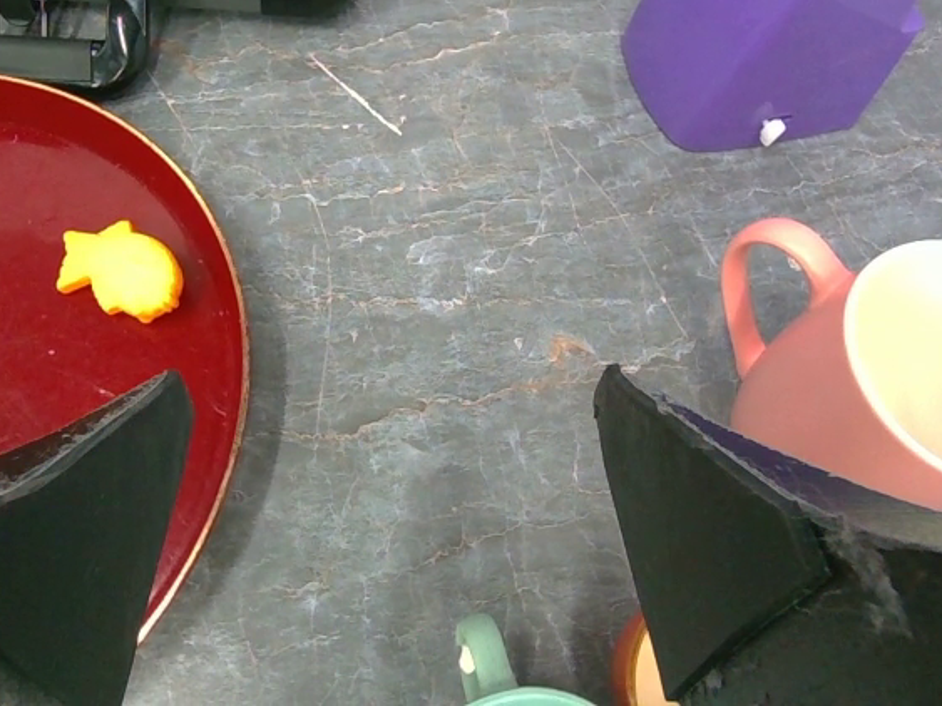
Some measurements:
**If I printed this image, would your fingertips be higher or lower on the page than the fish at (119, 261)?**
In the image, the fingertips appear lower than the fish at (119, 261).

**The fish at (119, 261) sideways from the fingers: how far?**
Looks like 11.5 cm left.

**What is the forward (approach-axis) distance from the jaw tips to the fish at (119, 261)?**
Looks like 12.3 cm.

